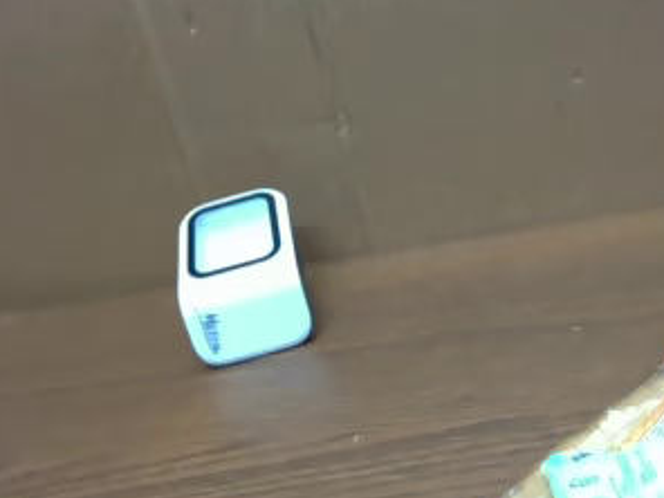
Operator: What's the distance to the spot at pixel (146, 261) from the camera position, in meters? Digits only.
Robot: 0.745
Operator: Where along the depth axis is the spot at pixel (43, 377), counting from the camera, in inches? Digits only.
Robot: 24.1
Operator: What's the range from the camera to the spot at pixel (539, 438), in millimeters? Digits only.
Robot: 373
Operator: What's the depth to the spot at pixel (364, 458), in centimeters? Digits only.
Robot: 39.8
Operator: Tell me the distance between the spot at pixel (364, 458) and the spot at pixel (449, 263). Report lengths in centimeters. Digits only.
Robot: 23.7
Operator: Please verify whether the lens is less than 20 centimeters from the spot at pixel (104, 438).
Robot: no
